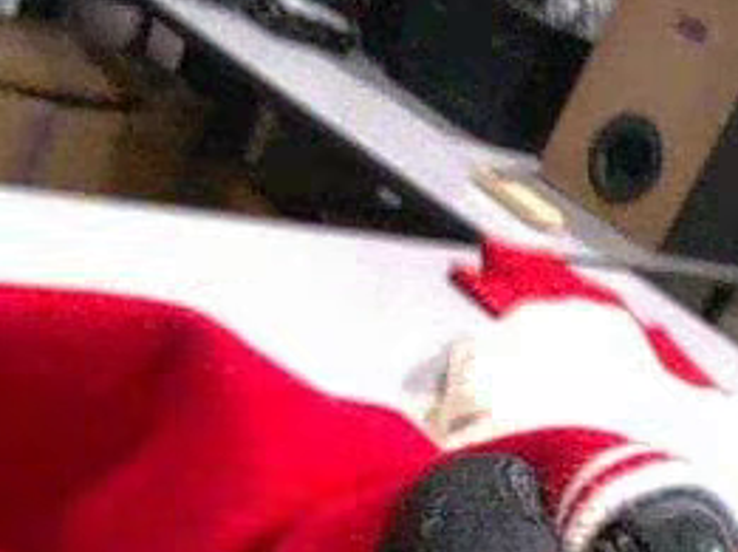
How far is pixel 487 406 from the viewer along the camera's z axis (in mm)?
620

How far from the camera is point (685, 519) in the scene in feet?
0.248

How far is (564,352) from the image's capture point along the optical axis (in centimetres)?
74.0

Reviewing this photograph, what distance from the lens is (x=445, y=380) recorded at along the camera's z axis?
706 mm

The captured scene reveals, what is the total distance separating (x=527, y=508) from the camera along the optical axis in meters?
0.079

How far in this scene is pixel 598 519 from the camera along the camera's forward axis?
7.8cm

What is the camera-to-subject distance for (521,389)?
0.652 metres

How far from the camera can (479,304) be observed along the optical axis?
3.000 feet
